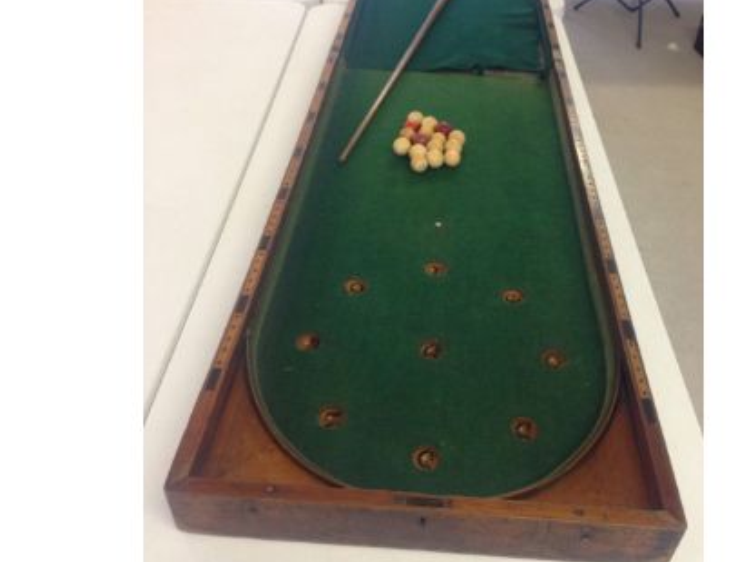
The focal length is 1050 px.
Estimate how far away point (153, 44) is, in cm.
201.8
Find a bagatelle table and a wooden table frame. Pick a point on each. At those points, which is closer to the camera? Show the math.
Bagatelle table: pixel (434, 301), depth ~ 146.9 cm
Wooden table frame: pixel (416, 510), depth ~ 118.8 cm
Compare the depths: 118.8 < 146.9
Answer: wooden table frame
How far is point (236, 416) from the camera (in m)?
1.301
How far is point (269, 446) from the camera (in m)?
1.274
